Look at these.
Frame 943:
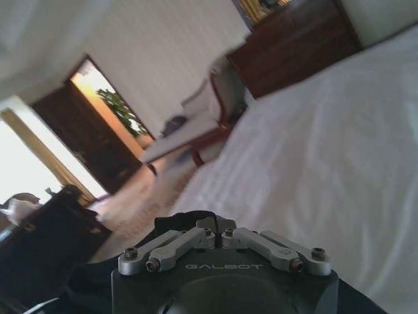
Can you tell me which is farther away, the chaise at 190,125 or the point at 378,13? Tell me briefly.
the chaise at 190,125
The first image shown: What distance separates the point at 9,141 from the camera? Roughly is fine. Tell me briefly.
Its depth is about 4.7 metres.
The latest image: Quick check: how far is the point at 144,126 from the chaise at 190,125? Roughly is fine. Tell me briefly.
Just about 1.3 metres.
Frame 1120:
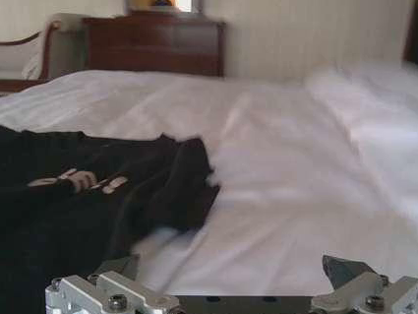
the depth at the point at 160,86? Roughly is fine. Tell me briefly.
Estimated at 1.4 metres.
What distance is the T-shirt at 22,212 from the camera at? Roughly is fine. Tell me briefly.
The camera is 0.5 metres from the T-shirt at 22,212.
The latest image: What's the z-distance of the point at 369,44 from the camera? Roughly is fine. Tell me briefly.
That's 3.4 metres.
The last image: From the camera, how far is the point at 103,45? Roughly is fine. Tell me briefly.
Around 3.2 metres.
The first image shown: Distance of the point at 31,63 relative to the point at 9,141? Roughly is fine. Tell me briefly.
approx 1.5 metres
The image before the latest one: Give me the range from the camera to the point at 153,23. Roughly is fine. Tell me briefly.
Looks like 3.6 metres.
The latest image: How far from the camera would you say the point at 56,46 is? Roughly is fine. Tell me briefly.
3.0 metres, roughly.
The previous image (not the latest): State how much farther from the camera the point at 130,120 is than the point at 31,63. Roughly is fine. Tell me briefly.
That's about 1.5 metres.
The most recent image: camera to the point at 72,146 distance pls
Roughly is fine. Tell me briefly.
0.7 metres or so.
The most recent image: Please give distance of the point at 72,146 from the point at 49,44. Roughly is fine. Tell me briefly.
About 2.6 metres, straight-line.
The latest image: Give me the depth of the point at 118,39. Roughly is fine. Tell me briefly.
That's 3.1 metres.
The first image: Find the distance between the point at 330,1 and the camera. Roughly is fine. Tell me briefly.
It's about 2.4 metres away.
